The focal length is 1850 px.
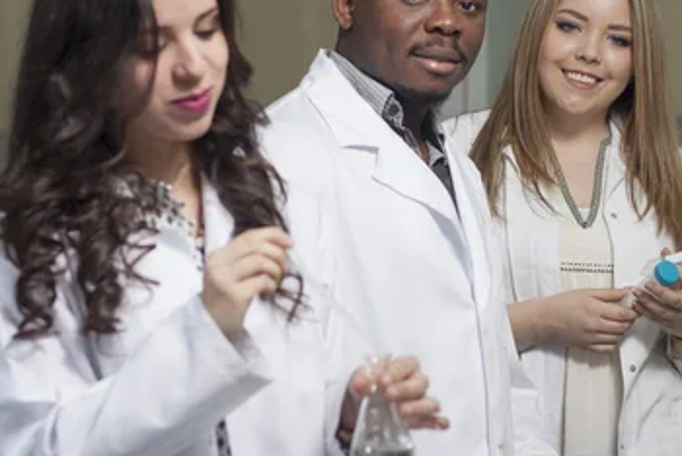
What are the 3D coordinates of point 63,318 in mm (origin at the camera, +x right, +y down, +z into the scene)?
(-276, 90, 1842)

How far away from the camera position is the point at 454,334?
8.14ft

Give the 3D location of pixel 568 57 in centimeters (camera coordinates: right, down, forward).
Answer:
(38, -29, 312)

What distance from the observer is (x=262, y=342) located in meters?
1.96

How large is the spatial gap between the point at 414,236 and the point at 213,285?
77 centimetres

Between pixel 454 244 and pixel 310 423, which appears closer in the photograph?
pixel 310 423

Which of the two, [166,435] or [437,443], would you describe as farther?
[437,443]

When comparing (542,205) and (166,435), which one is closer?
(166,435)

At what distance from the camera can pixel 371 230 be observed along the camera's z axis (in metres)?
2.48

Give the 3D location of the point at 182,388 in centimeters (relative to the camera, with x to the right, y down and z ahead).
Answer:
(-15, 15, 177)

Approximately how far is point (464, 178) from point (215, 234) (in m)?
0.81

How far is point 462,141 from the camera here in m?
3.29

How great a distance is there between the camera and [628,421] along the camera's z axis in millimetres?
2989

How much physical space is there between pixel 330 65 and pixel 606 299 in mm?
628

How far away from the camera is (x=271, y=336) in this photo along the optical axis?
6.49 ft

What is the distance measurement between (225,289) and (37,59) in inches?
14.0

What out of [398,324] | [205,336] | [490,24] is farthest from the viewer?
[490,24]

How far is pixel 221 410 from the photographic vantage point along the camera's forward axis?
1812mm

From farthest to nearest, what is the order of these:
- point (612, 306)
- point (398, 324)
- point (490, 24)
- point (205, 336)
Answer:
point (490, 24) → point (612, 306) → point (398, 324) → point (205, 336)

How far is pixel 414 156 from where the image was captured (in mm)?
2585

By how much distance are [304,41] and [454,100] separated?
169 centimetres

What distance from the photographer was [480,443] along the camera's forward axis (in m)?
2.49

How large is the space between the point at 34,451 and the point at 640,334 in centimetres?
144
